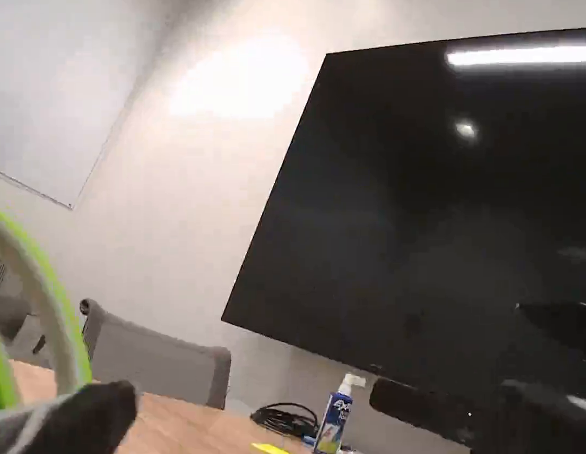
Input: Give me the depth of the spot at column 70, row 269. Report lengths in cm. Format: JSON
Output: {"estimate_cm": 245.9}
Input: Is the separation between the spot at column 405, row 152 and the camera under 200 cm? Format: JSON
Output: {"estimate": true}
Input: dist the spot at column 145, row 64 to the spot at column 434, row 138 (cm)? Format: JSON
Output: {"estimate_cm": 200.8}
